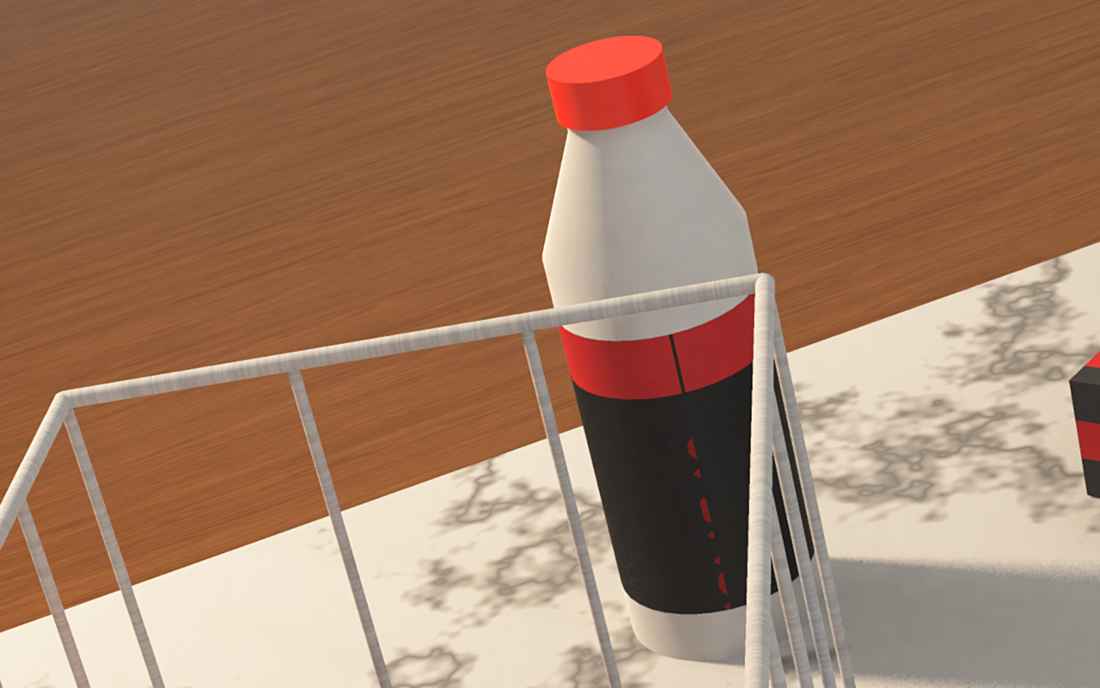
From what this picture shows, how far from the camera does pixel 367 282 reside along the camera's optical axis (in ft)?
8.94

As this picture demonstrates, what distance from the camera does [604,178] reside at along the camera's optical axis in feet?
2.33

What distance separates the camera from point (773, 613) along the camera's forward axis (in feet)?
2.48

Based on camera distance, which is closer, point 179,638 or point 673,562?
point 673,562

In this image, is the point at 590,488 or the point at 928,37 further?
the point at 928,37

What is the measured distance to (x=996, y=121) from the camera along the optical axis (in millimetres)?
2737

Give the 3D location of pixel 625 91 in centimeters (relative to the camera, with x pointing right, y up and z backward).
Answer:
(1.9, 6.3, -70.2)

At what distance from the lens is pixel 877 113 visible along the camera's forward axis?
111.06 inches

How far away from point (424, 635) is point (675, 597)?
0.09 m

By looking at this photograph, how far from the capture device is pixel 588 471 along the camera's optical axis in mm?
872

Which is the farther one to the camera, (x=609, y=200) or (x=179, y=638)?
(x=179, y=638)

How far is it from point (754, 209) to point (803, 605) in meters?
1.93

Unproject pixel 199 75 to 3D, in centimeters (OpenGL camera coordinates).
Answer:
(-42.2, 32.4, -340.7)

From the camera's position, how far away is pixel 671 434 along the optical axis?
72.9cm

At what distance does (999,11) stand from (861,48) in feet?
0.50

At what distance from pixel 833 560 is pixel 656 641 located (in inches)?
2.37

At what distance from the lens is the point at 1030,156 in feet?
8.68
